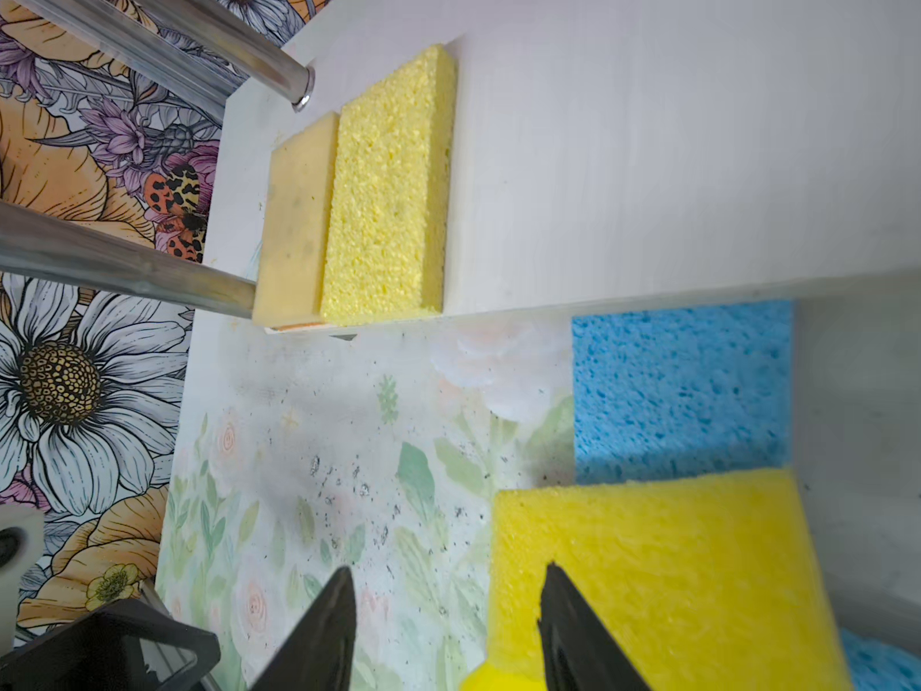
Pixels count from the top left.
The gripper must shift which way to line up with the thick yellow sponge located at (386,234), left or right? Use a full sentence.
In this image, the thick yellow sponge located at (386,234) sits on the gripper's left.

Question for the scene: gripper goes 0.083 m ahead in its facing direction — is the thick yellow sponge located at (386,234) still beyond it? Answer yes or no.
yes

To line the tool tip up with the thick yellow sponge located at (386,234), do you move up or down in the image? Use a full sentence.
To point straight at the thick yellow sponge located at (386,234), the robot's hand shifts in its camera picture up.

